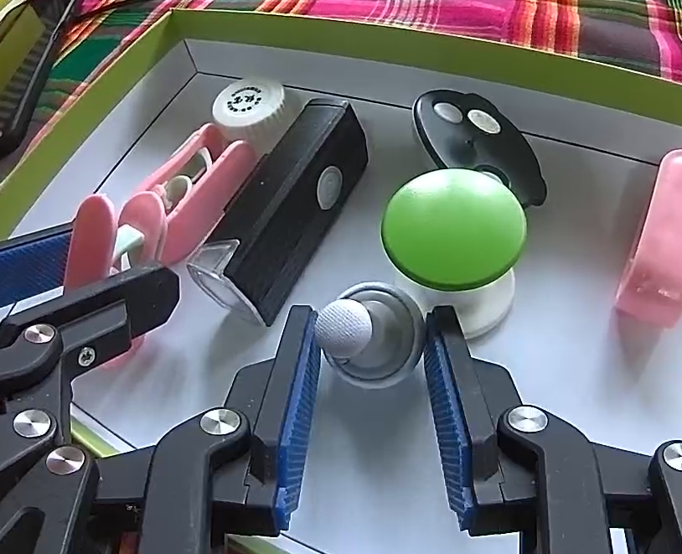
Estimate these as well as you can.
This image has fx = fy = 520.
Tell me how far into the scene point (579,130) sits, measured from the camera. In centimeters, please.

15.0 cm

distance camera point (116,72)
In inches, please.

6.8 in

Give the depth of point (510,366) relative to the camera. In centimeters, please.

12.6 cm

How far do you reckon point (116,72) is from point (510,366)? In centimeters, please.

16.9 cm

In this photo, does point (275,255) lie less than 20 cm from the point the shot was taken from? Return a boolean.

True

